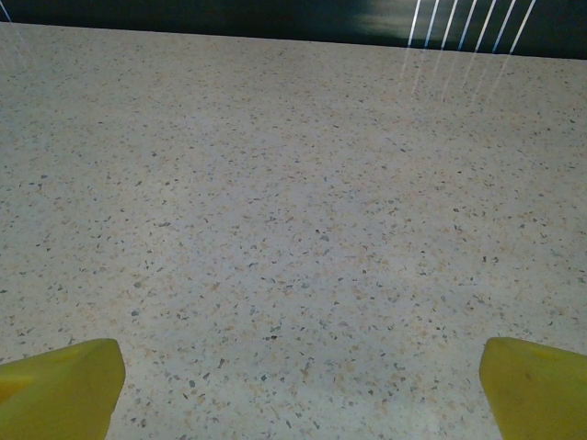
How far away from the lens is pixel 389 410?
158 millimetres

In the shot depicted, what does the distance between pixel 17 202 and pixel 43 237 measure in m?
0.044

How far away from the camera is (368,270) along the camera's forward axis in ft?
0.678

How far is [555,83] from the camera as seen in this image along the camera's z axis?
13.81 inches

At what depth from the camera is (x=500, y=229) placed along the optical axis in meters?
0.227

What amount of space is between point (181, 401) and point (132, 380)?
0.026m

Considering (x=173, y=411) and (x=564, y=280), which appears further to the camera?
(x=564, y=280)

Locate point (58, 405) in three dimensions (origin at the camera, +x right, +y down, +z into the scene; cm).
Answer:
(-4.7, 3.7, 7.1)

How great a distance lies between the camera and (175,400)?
6.34 inches

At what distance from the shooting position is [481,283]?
0.659 feet

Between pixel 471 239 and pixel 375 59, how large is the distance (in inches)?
9.62

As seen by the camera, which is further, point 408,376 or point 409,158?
point 409,158

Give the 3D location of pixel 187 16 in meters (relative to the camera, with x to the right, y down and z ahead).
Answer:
(-0.129, -0.246, 0.435)

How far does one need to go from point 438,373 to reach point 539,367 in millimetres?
107

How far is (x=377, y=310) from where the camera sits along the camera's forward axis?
0.624 feet

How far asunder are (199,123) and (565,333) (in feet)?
0.939

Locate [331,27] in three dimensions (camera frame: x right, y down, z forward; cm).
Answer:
(4.4, -22.3, 41.5)

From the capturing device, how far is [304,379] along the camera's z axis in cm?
16.7

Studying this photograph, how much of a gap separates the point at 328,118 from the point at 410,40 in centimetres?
19.0

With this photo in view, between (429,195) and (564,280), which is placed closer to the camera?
(564,280)

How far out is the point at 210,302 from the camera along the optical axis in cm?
19.3

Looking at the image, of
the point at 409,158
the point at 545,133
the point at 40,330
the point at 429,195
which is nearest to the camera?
the point at 40,330

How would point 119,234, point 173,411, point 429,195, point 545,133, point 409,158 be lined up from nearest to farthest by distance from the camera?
1. point 173,411
2. point 119,234
3. point 429,195
4. point 409,158
5. point 545,133
